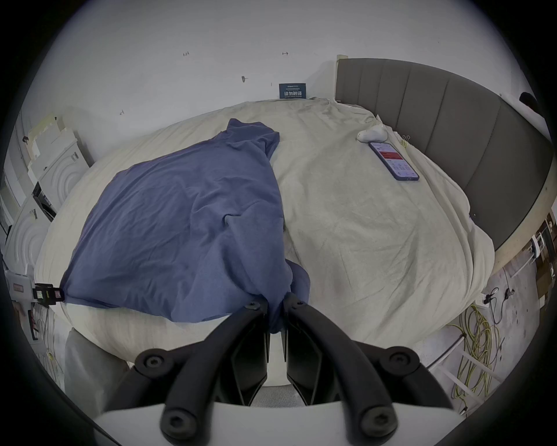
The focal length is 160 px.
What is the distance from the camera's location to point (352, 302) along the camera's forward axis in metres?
0.172

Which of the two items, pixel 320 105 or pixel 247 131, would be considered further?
pixel 320 105

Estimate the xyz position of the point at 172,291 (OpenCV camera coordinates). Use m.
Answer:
(-0.140, 0.089, 0.176)

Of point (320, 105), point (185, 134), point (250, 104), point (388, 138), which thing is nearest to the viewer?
point (388, 138)

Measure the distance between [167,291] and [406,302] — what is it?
0.317m

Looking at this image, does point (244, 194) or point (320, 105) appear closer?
point (244, 194)

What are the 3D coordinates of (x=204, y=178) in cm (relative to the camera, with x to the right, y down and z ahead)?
(-15.5, -9.5, 31.6)

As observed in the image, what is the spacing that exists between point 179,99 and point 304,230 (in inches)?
47.97

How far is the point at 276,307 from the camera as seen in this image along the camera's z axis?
0.323 feet

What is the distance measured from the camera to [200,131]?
551 millimetres

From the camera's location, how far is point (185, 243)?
8.88 inches

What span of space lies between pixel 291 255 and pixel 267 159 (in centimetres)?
21.1

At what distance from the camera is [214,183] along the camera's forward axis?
0.296m

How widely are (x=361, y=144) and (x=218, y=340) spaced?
1.634ft

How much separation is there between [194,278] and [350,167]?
35.2 centimetres

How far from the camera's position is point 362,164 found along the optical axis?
33.2cm

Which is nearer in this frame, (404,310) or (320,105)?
(404,310)

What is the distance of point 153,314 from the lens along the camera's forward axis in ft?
0.525

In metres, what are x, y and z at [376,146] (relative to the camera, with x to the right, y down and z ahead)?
(0.271, -0.215, 0.375)

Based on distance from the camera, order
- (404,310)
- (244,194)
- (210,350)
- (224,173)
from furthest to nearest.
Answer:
(224,173) > (244,194) > (404,310) > (210,350)

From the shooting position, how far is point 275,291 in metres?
0.110

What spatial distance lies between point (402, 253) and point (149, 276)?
0.383m

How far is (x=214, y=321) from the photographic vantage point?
166mm
